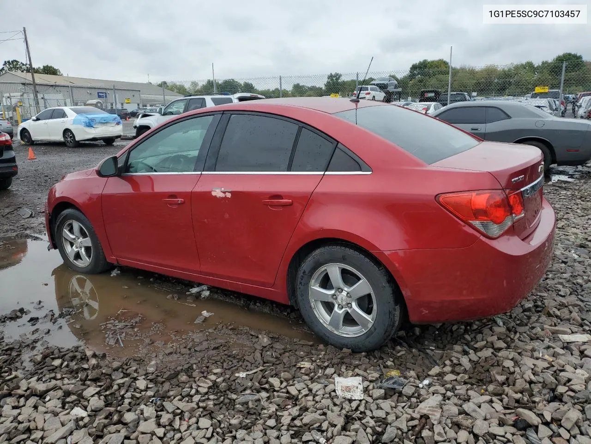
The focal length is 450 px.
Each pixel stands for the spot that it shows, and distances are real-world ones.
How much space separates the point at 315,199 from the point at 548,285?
7.48 feet

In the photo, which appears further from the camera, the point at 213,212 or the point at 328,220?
the point at 213,212

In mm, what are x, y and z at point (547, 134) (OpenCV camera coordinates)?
(4665, -1612, 8383)

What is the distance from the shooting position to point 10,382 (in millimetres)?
2840

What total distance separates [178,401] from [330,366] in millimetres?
940

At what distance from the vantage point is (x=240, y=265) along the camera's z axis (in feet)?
11.0

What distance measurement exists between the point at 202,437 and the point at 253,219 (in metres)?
1.43

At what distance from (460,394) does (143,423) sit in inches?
68.3

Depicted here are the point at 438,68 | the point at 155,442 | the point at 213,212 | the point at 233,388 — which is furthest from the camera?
the point at 438,68

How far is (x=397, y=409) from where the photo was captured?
2.44 metres

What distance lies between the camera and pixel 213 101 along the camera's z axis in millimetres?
15078

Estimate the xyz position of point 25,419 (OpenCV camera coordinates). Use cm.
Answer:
(-148, 108, 248)

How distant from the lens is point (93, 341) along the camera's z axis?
3381 mm

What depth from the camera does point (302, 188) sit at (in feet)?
9.70

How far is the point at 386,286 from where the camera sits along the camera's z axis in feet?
8.89

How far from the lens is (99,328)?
357 cm

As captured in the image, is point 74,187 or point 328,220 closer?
point 328,220

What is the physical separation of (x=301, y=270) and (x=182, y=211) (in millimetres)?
1134

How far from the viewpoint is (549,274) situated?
4.00m

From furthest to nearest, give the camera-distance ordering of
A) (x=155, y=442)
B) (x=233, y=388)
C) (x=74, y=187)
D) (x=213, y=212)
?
(x=74, y=187) → (x=213, y=212) → (x=233, y=388) → (x=155, y=442)

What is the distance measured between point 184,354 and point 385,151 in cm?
191

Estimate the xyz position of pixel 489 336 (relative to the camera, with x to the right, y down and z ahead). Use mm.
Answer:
(1314, 773, 3062)

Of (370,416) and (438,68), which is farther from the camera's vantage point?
(438,68)
